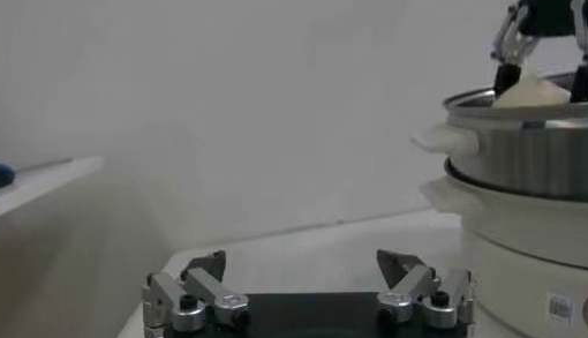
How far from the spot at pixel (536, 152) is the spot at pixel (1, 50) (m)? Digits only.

0.794

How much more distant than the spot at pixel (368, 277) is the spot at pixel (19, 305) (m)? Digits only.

0.217

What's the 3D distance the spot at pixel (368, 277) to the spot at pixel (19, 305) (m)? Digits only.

0.691

